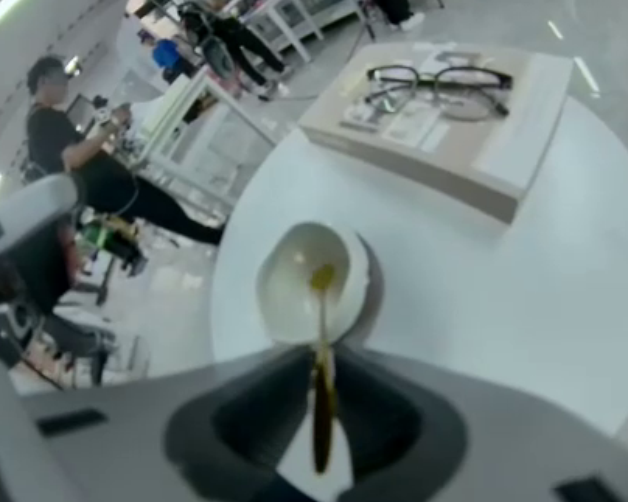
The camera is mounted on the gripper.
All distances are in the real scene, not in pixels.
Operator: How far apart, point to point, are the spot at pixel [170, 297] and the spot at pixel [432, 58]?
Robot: They're about 2.40 m apart.
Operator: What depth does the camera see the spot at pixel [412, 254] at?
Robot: Approximately 0.18 m.
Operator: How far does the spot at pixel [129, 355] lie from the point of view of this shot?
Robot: Looks like 2.09 m.
